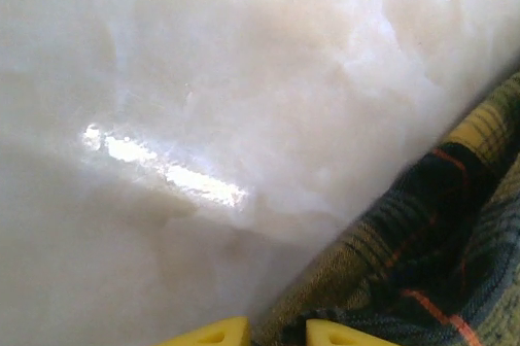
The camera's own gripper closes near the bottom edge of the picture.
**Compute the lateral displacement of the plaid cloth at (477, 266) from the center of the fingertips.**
5.2 cm to the right

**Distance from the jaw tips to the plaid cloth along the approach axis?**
approximately 1.7 cm

